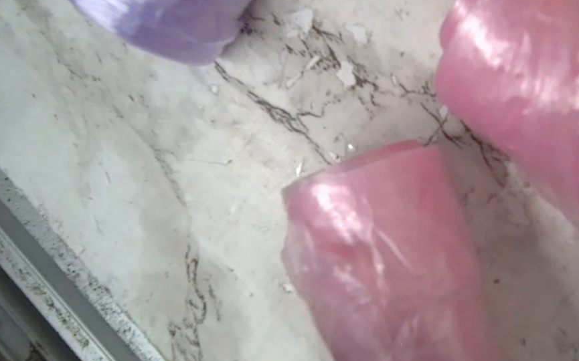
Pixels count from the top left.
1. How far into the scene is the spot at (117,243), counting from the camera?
approximately 15.8 cm
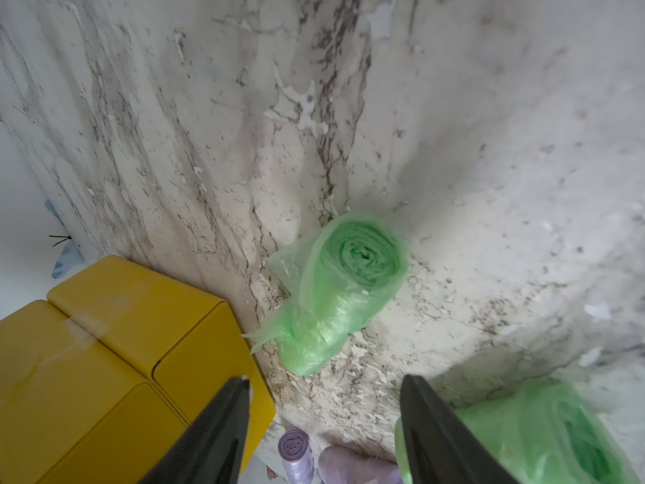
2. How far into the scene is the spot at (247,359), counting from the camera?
approximately 26.8 cm
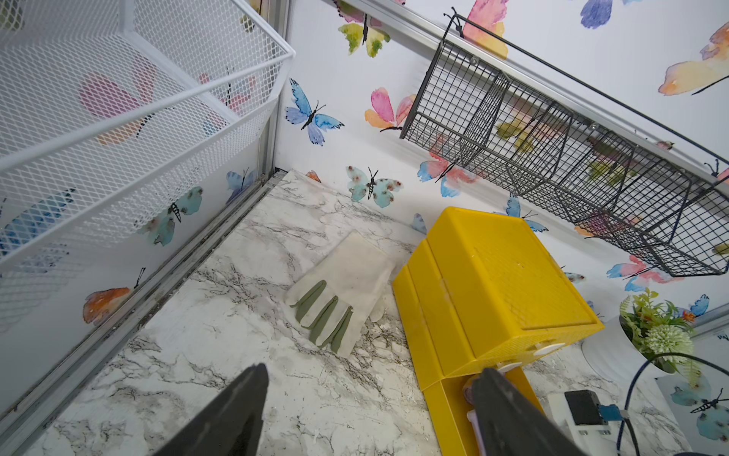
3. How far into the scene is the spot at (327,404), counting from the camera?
approximately 37.7 cm
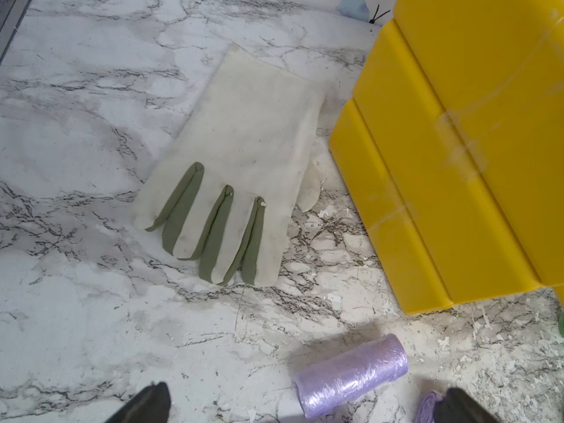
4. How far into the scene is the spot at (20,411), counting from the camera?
approximately 22.2 cm
